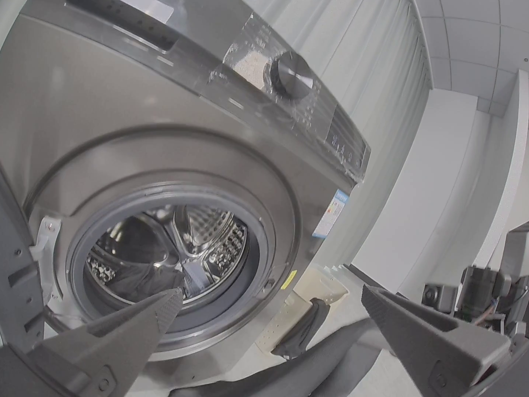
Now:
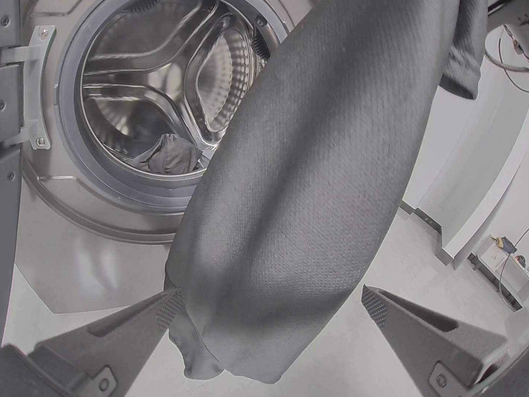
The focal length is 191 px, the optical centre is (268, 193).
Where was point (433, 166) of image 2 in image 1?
[411, 252]
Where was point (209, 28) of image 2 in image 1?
hidden
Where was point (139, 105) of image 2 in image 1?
[132, 222]
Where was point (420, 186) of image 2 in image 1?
[401, 271]
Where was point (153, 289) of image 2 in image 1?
[131, 387]
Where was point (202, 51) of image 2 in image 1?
hidden
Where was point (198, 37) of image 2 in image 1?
hidden
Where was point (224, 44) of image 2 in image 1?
hidden
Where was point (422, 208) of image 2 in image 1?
[402, 293]
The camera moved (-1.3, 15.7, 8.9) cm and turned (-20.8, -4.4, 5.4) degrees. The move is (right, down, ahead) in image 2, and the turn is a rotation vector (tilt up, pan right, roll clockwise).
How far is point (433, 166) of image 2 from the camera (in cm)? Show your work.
In image 1: (411, 252)
Lens distortion: too large to triangulate
Estimated depth ≈ 178.1 cm
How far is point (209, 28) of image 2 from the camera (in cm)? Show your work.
In image 1: hidden, so can't triangulate
Estimated depth ≈ 36.7 cm
